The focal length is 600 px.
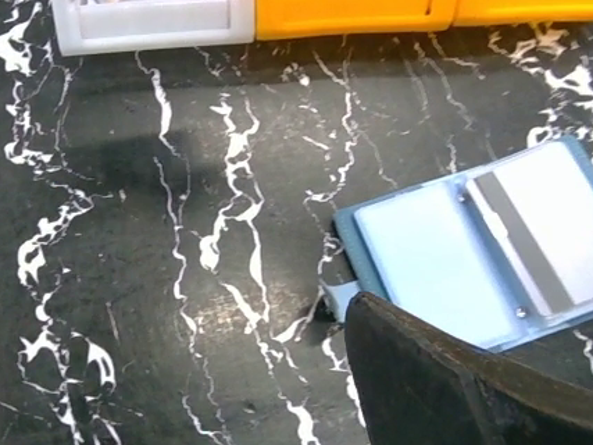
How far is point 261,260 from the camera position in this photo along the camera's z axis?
0.355 metres

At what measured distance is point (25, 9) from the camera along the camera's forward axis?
38.8 cm

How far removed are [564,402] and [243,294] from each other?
26.9 cm

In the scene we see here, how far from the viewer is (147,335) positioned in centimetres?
33.0

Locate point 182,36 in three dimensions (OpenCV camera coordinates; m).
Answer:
(-0.070, -0.113, 0.362)

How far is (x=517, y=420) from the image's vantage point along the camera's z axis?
82mm

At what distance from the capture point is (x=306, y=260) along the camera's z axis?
359 mm

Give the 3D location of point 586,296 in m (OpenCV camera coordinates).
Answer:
(0.153, 0.040, 0.359)

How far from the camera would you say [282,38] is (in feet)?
1.335

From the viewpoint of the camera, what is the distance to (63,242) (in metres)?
0.340

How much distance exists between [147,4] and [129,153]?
0.293 ft

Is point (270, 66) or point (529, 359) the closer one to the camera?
point (529, 359)

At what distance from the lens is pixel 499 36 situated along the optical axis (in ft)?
1.411

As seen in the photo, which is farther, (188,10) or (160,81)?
(160,81)

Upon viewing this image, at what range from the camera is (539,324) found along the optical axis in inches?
14.08

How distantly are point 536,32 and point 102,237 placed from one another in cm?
31.5

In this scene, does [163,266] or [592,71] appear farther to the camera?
[592,71]

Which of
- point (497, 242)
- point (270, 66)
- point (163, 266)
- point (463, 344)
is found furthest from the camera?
point (270, 66)

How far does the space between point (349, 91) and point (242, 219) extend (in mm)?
112

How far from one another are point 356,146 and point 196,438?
19.9 centimetres

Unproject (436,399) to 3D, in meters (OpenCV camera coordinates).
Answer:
(0.022, 0.029, 0.105)

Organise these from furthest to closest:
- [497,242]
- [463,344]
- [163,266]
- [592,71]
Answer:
[592,71] → [497,242] → [163,266] → [463,344]

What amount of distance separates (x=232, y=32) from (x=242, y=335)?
181 mm
